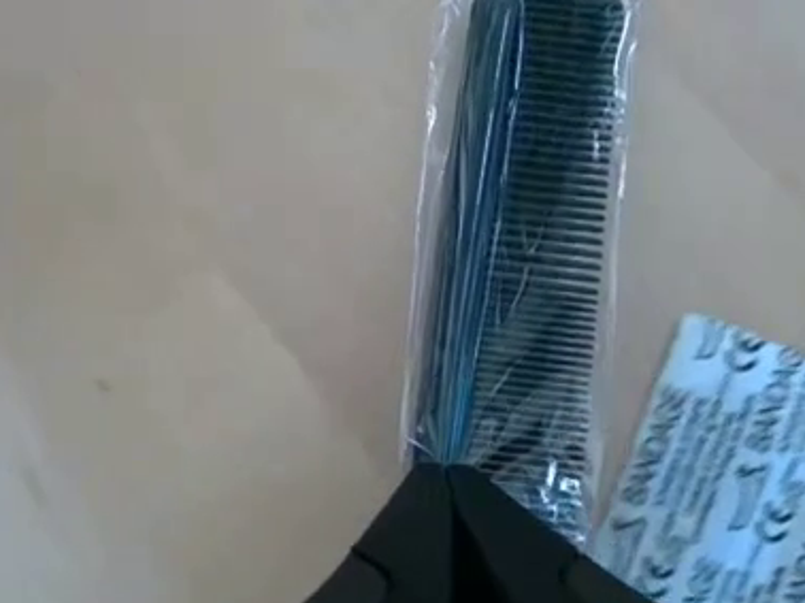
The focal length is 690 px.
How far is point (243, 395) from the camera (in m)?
0.14
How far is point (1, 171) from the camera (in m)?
0.15
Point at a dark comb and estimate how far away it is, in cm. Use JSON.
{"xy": [527, 235], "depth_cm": 12.9}
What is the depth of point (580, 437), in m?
0.13
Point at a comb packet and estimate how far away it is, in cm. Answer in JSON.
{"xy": [450, 435], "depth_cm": 12.3}
